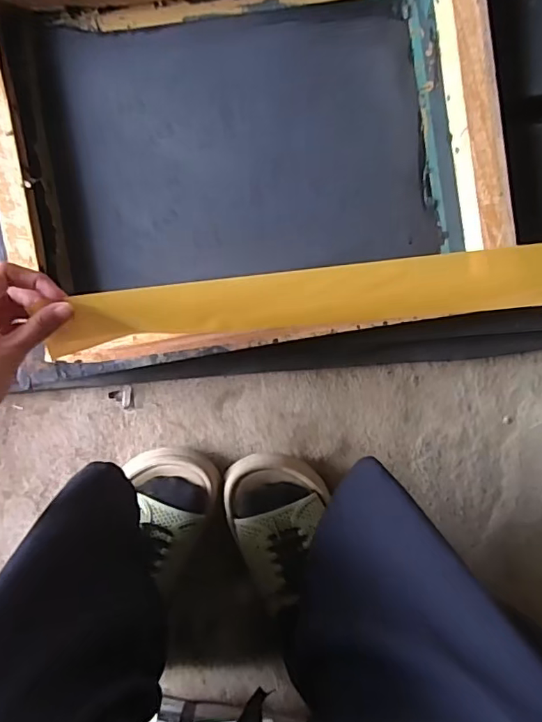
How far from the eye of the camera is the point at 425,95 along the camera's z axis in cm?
51.0

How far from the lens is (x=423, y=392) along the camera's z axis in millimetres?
560

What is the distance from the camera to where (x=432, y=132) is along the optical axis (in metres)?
0.513

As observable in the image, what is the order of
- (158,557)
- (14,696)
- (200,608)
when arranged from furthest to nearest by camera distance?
(200,608), (158,557), (14,696)

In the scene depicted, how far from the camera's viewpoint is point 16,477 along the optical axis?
0.541 metres

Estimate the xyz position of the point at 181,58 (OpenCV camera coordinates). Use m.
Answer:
(-0.084, -0.279, 0.490)

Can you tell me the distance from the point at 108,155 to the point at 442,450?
1.456ft

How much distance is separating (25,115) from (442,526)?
58.2cm

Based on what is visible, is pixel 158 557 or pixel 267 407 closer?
pixel 158 557

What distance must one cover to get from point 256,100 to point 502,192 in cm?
24.3

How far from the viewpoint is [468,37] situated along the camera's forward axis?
1.564 feet

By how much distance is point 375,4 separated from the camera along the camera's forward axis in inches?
19.69

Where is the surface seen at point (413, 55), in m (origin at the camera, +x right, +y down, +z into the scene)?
(0.134, -0.289, 0.507)

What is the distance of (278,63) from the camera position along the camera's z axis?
19.53 inches

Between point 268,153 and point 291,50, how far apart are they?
0.095 m

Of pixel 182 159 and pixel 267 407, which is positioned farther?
pixel 267 407

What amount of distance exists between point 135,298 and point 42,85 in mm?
270

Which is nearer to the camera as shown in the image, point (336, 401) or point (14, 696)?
point (14, 696)

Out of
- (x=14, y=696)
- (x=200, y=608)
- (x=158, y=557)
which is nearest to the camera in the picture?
(x=14, y=696)

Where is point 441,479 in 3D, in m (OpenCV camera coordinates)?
(0.181, 0.127, 0.563)

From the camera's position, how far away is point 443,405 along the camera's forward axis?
0.562m

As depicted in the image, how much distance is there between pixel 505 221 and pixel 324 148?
180 millimetres

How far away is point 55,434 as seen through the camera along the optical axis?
1.786 feet
